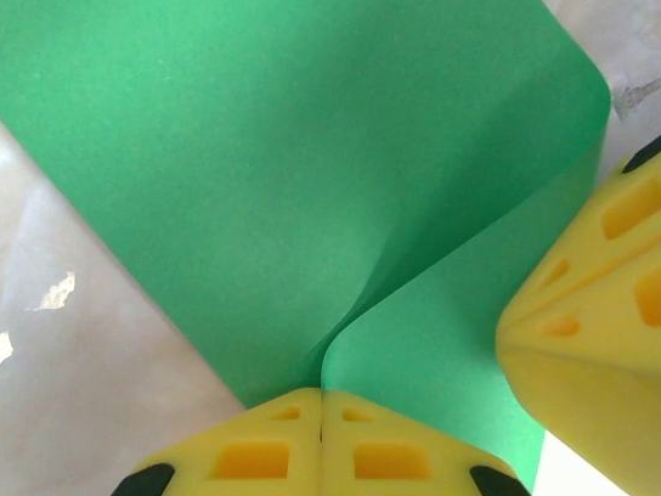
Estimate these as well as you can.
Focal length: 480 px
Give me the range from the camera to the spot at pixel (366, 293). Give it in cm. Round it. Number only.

10

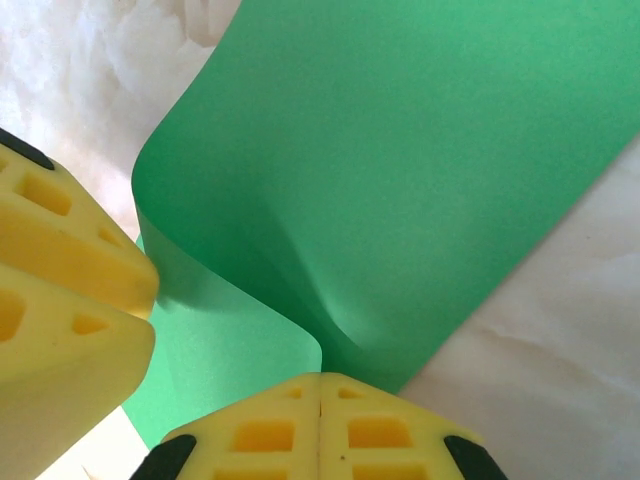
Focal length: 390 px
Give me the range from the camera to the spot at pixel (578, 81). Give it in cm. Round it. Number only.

7

